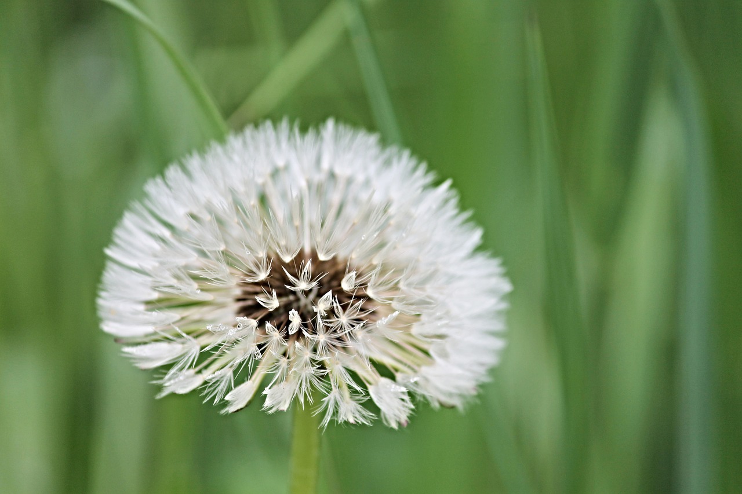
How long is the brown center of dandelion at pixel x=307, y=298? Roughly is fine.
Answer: about 16 mm
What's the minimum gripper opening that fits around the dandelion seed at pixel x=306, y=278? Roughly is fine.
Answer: about 46 mm
